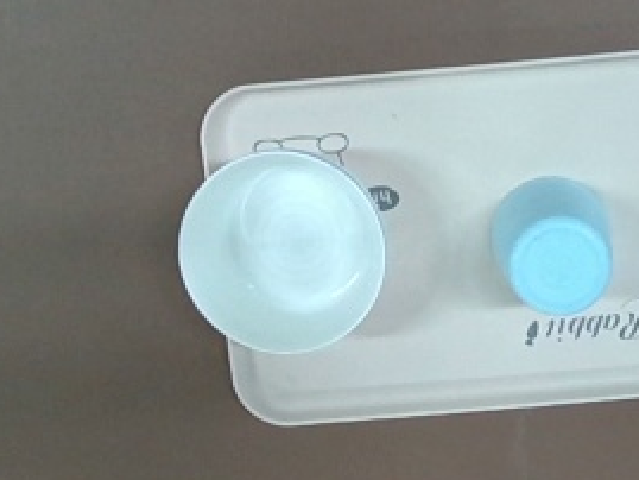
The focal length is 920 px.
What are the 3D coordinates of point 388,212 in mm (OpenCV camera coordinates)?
(44, -17, 579)

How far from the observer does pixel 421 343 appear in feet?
1.94

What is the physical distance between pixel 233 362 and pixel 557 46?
28.7cm

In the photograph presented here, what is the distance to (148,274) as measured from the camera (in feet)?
2.01

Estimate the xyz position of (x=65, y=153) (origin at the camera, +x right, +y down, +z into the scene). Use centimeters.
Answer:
(-15.6, -5.5, 60.5)

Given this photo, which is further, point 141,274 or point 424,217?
point 141,274

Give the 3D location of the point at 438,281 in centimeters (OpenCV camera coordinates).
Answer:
(7.6, 2.6, 58.3)

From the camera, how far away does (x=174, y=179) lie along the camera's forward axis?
597mm

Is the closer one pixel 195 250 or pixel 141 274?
pixel 195 250

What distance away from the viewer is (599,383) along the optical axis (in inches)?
22.78

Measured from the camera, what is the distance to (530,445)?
0.60m

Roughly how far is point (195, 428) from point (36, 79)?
244mm

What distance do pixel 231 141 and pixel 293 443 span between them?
201mm

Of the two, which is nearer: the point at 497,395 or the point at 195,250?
the point at 195,250

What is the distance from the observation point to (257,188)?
56.8cm

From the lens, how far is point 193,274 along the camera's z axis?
550 mm

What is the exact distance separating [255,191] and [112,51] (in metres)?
0.12

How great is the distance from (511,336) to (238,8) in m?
0.27

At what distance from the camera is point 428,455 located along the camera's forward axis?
609 mm

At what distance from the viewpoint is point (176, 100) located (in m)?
0.59

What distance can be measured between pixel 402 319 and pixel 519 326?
0.244 ft
